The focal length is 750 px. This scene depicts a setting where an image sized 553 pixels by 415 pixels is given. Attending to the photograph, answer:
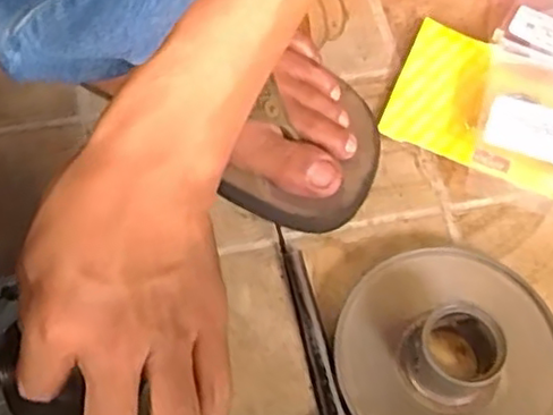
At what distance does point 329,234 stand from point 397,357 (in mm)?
78

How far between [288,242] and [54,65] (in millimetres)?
158

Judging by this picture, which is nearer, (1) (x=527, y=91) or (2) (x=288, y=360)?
(2) (x=288, y=360)

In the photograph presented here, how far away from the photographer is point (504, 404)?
1.284ft

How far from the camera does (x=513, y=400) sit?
39.1 centimetres

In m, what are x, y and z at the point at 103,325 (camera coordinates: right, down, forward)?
(-0.070, 0.048, 0.304)

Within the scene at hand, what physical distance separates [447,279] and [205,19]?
200 millimetres

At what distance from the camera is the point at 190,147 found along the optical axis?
0.320m

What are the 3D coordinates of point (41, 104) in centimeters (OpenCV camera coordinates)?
(-14.4, -6.3, 45.2)

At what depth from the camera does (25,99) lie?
0.452m

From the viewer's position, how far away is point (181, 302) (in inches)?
12.74

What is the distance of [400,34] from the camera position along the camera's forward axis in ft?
1.624

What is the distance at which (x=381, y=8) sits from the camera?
1.653 ft

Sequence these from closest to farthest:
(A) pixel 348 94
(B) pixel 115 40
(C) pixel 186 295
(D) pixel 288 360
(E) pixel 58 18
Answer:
(B) pixel 115 40, (E) pixel 58 18, (C) pixel 186 295, (D) pixel 288 360, (A) pixel 348 94

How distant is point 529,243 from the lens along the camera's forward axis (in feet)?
1.431

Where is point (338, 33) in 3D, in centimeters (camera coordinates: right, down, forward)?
(4.1, -11.6, 49.3)

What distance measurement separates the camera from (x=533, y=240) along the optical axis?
0.437m

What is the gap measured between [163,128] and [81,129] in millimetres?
154

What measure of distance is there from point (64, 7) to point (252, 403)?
0.213 m

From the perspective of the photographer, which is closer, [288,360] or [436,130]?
[288,360]

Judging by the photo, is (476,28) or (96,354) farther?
(476,28)

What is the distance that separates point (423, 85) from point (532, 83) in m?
0.065

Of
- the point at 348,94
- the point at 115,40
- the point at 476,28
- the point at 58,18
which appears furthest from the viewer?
the point at 476,28
